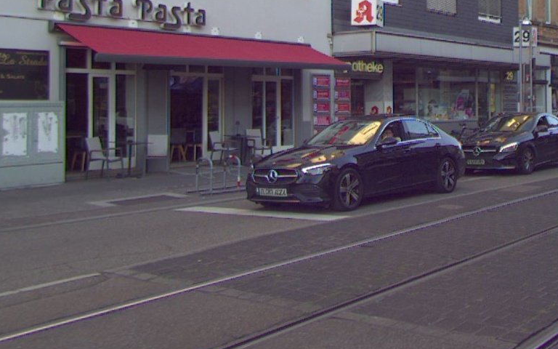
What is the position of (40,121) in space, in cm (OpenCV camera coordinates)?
(-470, -105, 1505)

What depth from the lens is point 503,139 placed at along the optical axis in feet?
51.8

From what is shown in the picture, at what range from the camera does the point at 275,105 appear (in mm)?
20768

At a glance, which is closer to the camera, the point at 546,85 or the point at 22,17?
the point at 22,17

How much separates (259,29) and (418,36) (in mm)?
5929

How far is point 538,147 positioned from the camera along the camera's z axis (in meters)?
16.5

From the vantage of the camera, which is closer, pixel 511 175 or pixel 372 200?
pixel 372 200

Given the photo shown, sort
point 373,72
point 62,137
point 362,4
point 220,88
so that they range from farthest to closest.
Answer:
point 373,72 → point 362,4 → point 220,88 → point 62,137

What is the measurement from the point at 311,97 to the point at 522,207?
12603 millimetres

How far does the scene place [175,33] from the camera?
17.2 m

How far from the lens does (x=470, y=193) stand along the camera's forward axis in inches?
429

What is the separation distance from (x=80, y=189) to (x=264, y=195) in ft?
14.2

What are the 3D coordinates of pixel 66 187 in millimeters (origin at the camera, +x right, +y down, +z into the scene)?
(-3853, 194, 13973)

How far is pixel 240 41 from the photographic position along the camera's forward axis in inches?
720

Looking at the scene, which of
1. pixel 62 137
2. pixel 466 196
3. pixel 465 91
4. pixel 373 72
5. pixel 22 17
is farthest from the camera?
pixel 465 91

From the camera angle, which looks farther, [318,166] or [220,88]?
[220,88]

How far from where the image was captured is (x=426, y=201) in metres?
10.2

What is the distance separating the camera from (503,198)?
10229 millimetres

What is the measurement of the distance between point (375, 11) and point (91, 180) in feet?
35.1

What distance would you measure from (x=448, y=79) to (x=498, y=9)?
3737 millimetres

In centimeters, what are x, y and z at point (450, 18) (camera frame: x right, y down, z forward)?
(670, -582, 2702)

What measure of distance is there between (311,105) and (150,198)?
9.61 meters

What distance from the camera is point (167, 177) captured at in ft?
50.6
